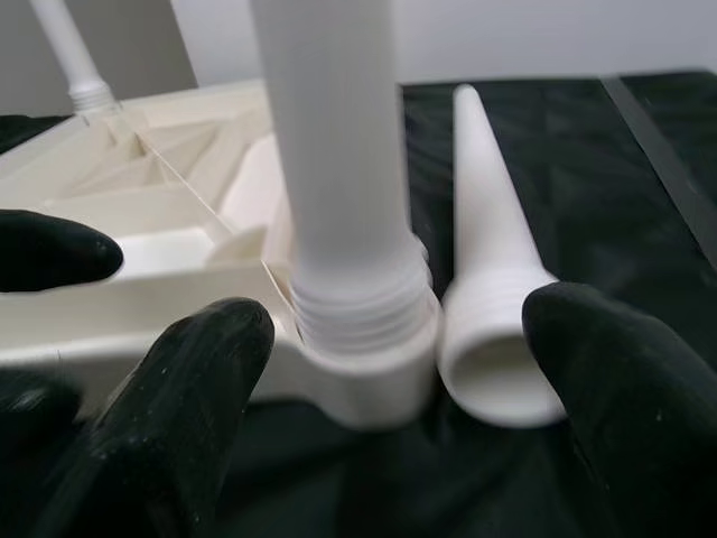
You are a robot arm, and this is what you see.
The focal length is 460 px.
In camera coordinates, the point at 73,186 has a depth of 33.6 cm.
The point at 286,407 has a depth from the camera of 16.6 cm.
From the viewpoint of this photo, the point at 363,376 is 14.6 cm away.
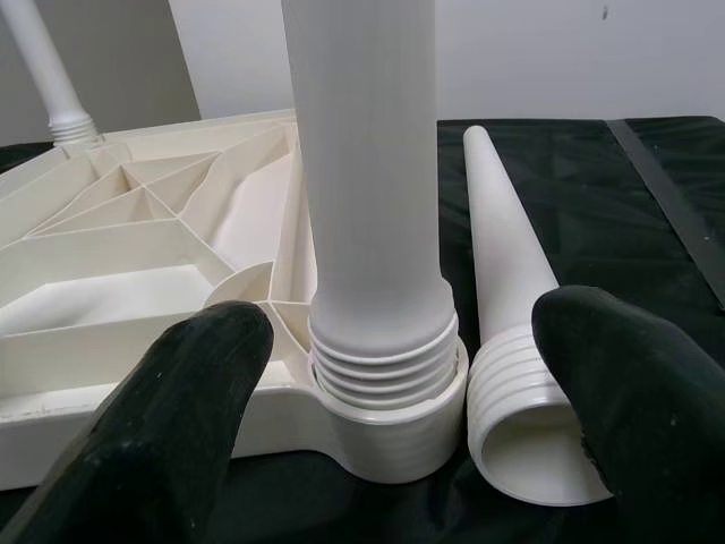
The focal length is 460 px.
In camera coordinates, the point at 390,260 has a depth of 11.2 cm.
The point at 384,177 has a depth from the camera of 10.2 cm.
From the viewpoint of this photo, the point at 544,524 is 12.3 cm away.
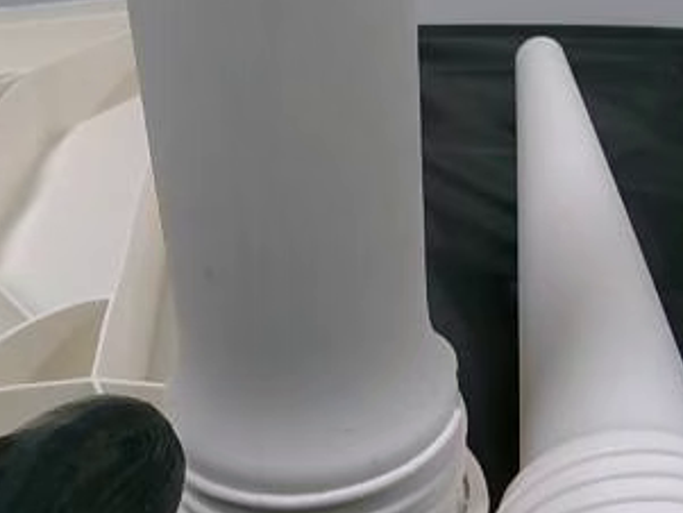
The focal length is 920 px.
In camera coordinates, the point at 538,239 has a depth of 22.7 cm.
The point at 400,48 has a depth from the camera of 10.8 cm.
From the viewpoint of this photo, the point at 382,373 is 11.8 cm away.
